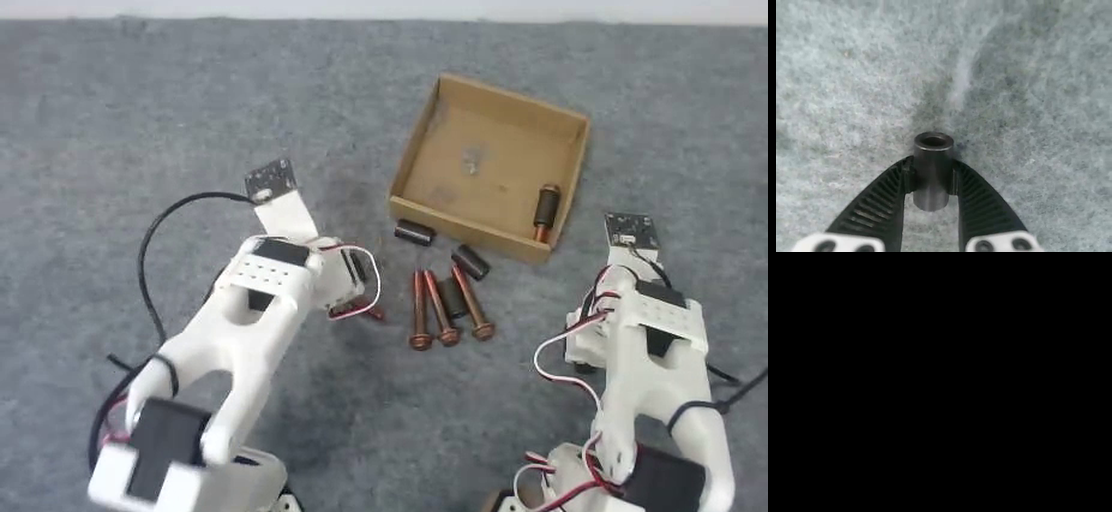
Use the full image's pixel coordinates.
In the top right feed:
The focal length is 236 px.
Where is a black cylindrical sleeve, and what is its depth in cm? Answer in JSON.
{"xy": [932, 147], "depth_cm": 10.6}
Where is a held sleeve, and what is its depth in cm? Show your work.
Position in the image: (932, 173)
Opposite edges: (934, 131), (934, 210)
Size in pixels = 210 - 131 = 79 px
True size ≈ 3.9 cm
Depth = focal length × true size / size in pixels = 236 × 3.9 / 79 = 11.7 cm
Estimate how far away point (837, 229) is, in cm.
8.0
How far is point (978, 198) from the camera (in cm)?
9.7
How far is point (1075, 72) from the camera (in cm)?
10.8
